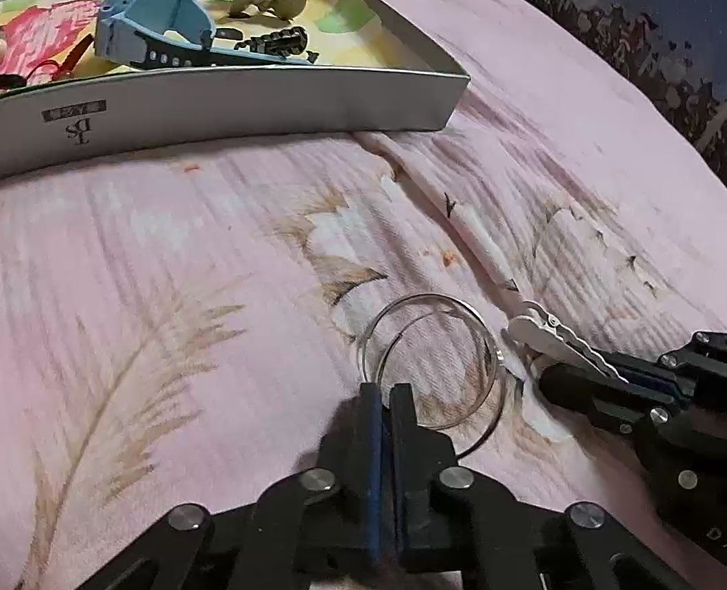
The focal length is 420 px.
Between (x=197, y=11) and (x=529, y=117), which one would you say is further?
(x=529, y=117)

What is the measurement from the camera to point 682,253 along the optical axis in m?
0.205

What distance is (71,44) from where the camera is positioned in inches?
6.43

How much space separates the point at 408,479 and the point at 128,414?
2.40 inches

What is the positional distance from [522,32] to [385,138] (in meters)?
0.391

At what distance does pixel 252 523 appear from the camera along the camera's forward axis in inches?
2.55

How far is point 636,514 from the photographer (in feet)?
0.339

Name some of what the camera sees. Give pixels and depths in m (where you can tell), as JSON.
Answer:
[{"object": "white tray", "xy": [252, 103], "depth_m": 0.144}, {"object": "blue watch", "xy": [149, 24]}, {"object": "thin silver bangle", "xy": [437, 360]}]

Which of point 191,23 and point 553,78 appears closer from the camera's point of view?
point 191,23

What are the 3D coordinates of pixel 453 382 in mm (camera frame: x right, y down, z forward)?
(27, 26, 122)

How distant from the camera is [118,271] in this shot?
10.1 cm

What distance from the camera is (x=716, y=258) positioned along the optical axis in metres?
0.220

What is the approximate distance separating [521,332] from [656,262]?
0.118 metres

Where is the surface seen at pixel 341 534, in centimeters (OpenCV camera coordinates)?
(-0.4, 4.3, 6.8)

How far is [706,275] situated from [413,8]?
14.20 inches

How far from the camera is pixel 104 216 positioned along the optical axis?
0.110 m

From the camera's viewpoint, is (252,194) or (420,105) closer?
(252,194)

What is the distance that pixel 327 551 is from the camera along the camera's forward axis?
0.212ft
